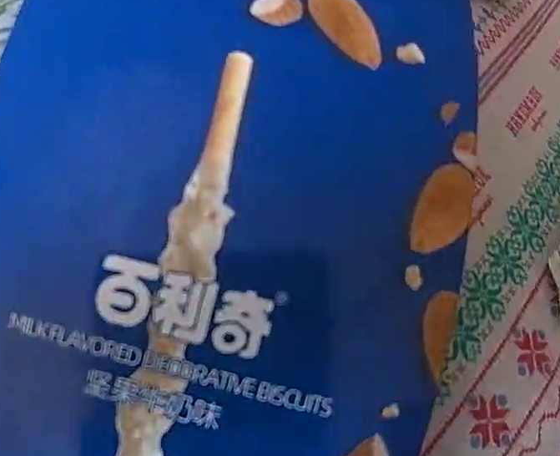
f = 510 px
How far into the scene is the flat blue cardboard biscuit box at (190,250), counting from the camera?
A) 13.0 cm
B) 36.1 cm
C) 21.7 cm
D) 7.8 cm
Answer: D) 7.8 cm
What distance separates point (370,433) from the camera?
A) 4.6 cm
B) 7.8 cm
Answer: B) 7.8 cm
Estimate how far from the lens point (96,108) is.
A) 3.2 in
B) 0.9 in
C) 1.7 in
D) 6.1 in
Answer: A) 3.2 in
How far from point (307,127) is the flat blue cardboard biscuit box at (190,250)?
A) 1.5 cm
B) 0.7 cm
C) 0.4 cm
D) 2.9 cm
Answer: D) 2.9 cm
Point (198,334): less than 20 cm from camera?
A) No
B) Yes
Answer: B) Yes
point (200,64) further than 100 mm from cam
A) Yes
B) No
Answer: B) No
